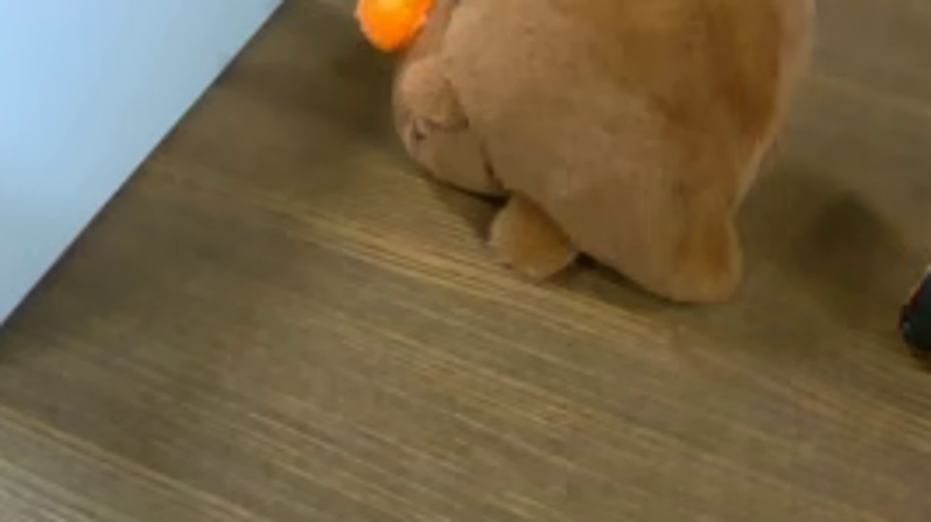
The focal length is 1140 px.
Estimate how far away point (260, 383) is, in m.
0.281
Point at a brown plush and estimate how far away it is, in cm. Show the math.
Location: (603, 64)
Edge pixels: (425, 27), (776, 137)
Size in pixels = sqrt((776 - 425)^2 + (137 - 27)^2) = 368 px
Physical size: about 9.3 cm
Distance = focal length * physical size / size in pixels = 1140 * 9.3 / 368 = 28.8 cm
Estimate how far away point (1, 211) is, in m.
0.266
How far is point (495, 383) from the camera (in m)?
0.285
